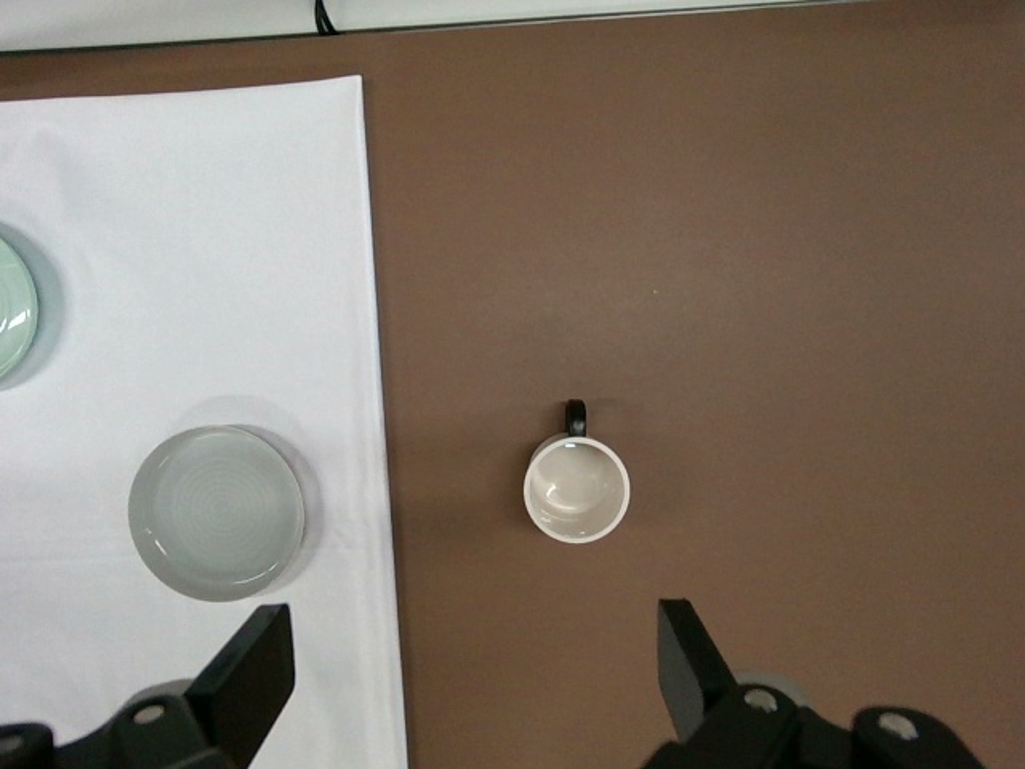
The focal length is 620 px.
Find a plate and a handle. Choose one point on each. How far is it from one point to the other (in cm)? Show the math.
Plate: pixel (215, 500), depth ≈ 64.8 cm
Handle: pixel (574, 407), depth ≈ 61.1 cm
Gap across the image ≈ 38.6 cm
Depth gap = 64.8 - 61.1 = 3.7 cm
Distance = sqrt(gap across the image^2 + depth gap^2) = sqrt(38.6^2 + 3.7^2) = 38.8 cm
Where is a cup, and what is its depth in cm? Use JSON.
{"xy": [578, 481], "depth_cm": 62.9}
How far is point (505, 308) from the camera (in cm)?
63.0
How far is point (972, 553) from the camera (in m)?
0.62
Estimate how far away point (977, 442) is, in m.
0.62
